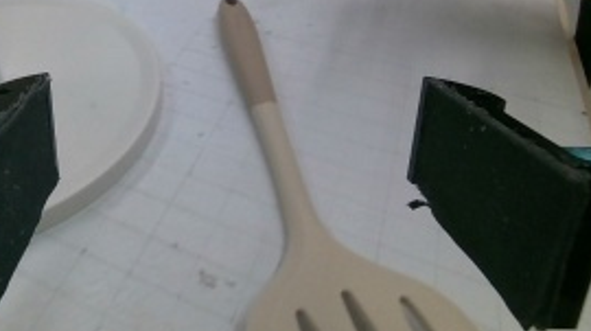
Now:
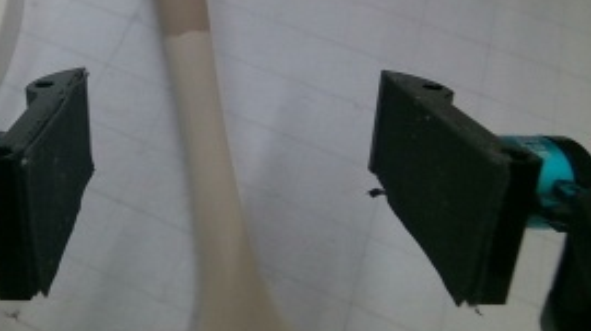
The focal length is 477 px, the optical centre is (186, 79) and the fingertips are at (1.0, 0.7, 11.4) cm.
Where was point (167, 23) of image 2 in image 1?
[251, 100]
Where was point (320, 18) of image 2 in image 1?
[343, 104]
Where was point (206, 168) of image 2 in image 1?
[283, 175]
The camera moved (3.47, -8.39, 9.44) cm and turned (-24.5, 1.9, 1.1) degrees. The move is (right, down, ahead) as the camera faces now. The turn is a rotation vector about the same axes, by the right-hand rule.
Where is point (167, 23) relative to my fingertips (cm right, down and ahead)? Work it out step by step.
Match in image 1: (251, 100)
Lens distortion: small
Corrected for the turn = (251, 100) rotated by (24.5, -1.9, -1.1) degrees = (237, -114)
Shift in y = -114 - 23 = -137 px
Pixels from centre = -114 - 79 = -193 px
Depth = (focal length * move down - pixels from centre * move ahead) / shift = (477 * (-8.39) - (-193) * 9.44) / (-137) = (-4002.03 - (-1821.92)) / (-137) = -2180.11 / (-137) = 15.9 cm
Right of the camera = (x - centre x) * depth / focal length = (167 - 186) * 15.9 / 477 = -0.6 cm
Down from the camera = (y - centre y) * depth / focal length = (23 - 79) * 15.9 / 477 = -1.9 cm
From the fingertips = (right, down, depth) - fingertips = (-0.6, -1.9, 15.9) - (1.0, 0.7, 11.4) = (-1.6, -2.6, 4.5) cm
Between the fingers? no
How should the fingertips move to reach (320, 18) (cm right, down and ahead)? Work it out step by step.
Match in image 1: (343, 104)
Lens distortion: small
Corrected for the turn = (343, 104) rotated by (24.5, -1.9, -1.1) degrees = (335, -111)
Shift in y = -111 - 18 = -129 px
Pixels from centre = -111 - 79 = -190 px
Depth = (focal length * move down - pixels from centre * move ahead) / shift = (477 * (-8.39) - (-190) * 9.44) / (-129) = (-4002.03 - (-1793.6)) / (-129) = -2208.43 / (-129) = 17.1 cm
Right of the camera = (x - centre x) * depth / focal length = (320 - 186) * 17.1 / 477 = 4.8 cm
Down from the camera = (y - centre y) * depth / focal length = (18 - 79) * 17.1 / 477 = -2.2 cm
From the fingertips = (right, down, depth) - fingertips = (4.8, -2.2, 17.1) - (1.0, 0.7, 11.4) = (3.8, -2.9, 5.7) cm
Between the fingers? no
